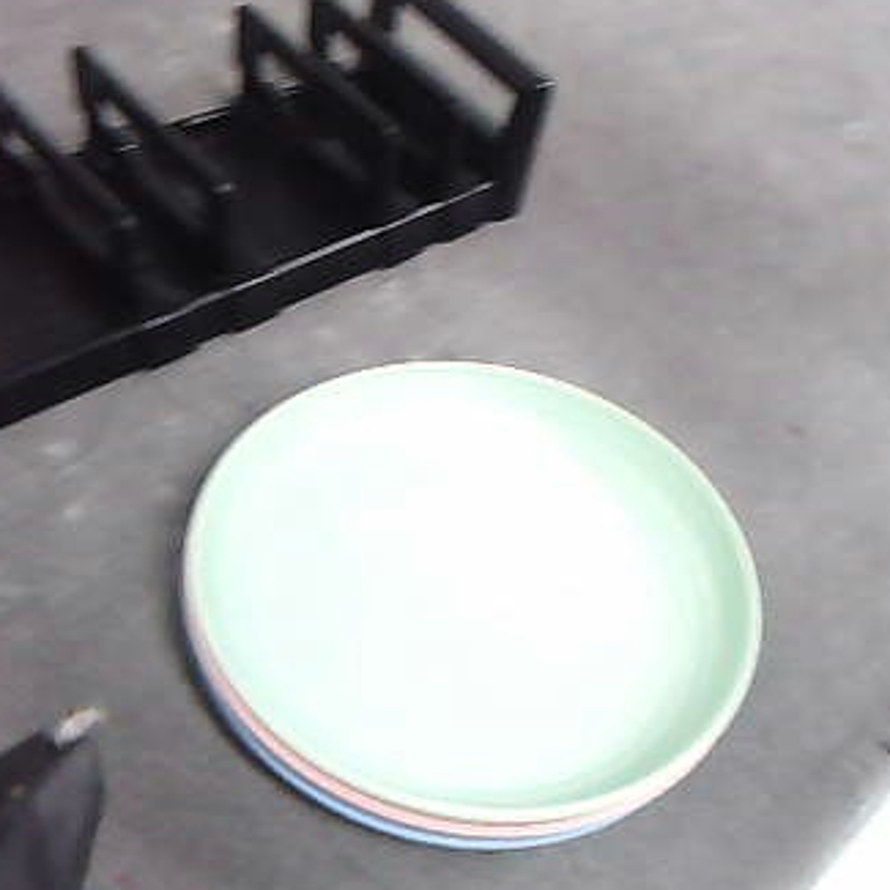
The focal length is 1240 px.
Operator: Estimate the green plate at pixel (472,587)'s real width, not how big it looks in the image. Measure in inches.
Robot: Around 8.3 inches, I'd say.
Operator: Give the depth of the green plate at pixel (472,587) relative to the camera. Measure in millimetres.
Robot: I'd say 476 millimetres.
